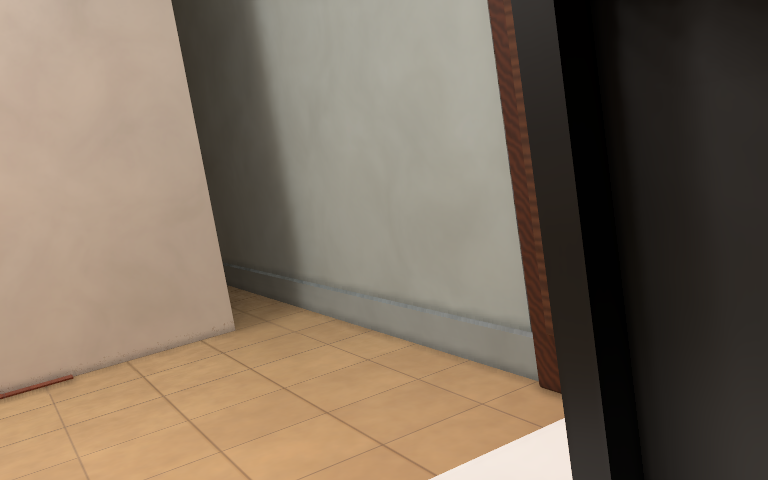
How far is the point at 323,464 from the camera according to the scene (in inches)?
68.54

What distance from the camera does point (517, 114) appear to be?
1.84 m

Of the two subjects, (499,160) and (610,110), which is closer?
(610,110)

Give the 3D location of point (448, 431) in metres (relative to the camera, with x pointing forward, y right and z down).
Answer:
(1.814, 0.164, 0.486)

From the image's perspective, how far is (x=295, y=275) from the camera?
11.689ft

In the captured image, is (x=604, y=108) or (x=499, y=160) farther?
(x=499, y=160)

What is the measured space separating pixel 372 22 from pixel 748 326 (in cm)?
229.8

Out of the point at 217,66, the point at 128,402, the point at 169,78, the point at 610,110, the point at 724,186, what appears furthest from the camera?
the point at 217,66

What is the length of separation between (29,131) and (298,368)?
141.4 centimetres

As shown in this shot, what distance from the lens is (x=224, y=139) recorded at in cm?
404.7

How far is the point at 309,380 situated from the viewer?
2386 millimetres

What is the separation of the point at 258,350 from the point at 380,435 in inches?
43.91

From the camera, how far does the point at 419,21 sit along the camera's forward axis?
2238 mm

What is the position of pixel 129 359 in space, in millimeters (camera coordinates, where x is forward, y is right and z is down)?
(3015, -1074, 504)

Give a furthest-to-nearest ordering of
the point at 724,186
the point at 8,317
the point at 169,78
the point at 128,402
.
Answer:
1. the point at 169,78
2. the point at 8,317
3. the point at 128,402
4. the point at 724,186

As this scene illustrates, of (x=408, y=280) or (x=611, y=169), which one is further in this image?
(x=408, y=280)

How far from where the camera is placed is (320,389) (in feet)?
7.48

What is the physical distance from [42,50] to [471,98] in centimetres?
177.1

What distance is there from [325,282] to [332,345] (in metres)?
0.56

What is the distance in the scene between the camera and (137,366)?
114.45 inches

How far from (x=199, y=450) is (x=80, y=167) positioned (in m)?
1.47

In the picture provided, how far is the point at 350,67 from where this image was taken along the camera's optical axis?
266.5 centimetres

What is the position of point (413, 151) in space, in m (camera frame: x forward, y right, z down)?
(2.421, 0.100, -0.300)
